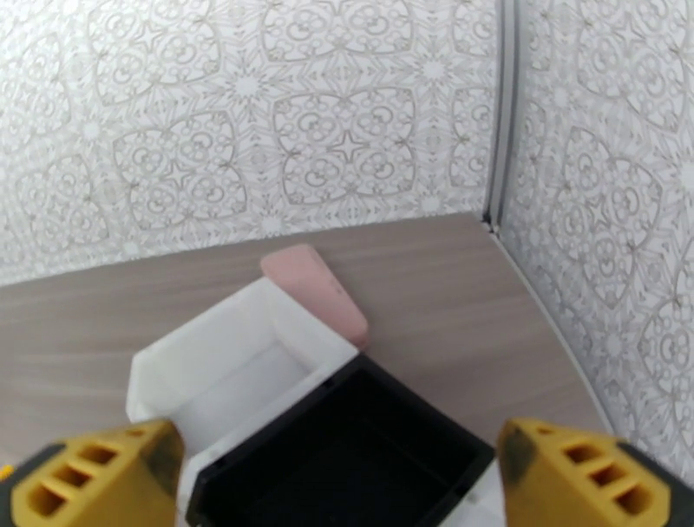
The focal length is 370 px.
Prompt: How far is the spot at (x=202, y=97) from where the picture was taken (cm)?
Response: 40.5

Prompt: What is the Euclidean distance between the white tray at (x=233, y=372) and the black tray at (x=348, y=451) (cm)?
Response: 13.6

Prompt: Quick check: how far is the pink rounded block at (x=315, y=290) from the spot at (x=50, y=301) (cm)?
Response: 45.3

